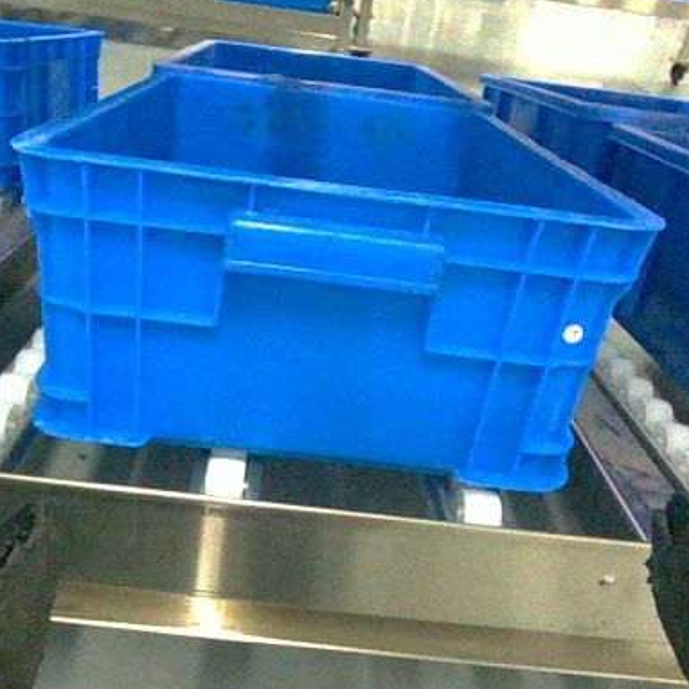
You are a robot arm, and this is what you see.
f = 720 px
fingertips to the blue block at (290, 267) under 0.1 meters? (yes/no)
no
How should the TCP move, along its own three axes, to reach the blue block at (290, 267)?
left: 0.010 meters / down: 0.053 meters / forward: 0.239 meters
